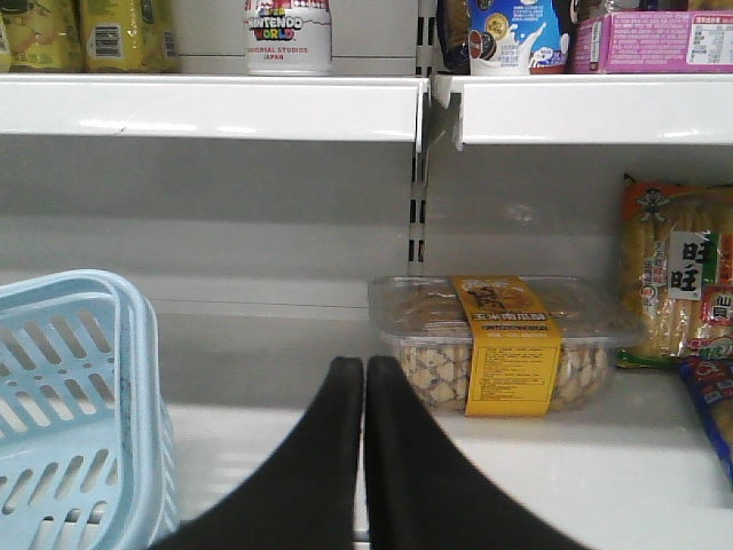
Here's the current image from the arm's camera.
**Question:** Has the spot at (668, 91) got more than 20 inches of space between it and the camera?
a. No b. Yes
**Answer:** a

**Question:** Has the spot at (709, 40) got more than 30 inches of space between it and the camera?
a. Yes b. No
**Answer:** b

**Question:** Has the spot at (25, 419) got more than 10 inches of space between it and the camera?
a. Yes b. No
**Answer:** a

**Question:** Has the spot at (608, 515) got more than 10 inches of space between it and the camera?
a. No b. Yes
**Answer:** b

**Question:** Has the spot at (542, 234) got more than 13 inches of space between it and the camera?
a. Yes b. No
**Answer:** a

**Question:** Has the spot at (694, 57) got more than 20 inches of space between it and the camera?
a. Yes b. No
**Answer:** b

